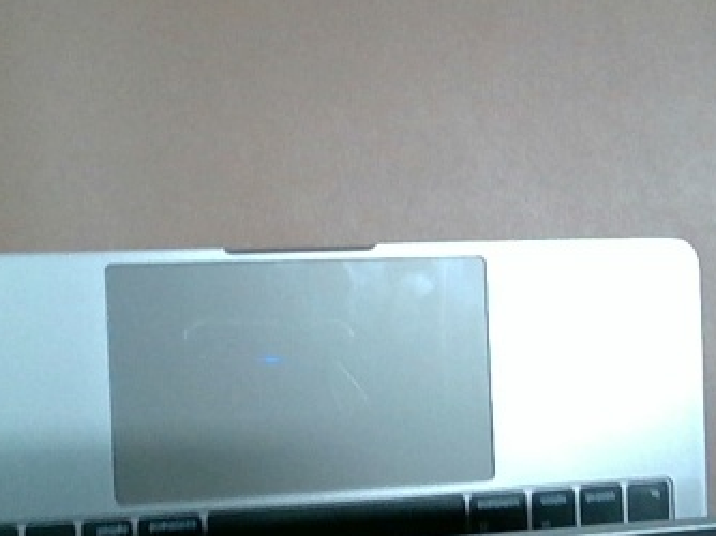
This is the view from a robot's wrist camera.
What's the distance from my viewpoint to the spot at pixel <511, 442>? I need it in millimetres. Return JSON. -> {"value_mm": 301}
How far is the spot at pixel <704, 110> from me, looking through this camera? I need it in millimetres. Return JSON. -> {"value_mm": 328}
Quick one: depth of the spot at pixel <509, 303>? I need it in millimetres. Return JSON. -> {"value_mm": 307}
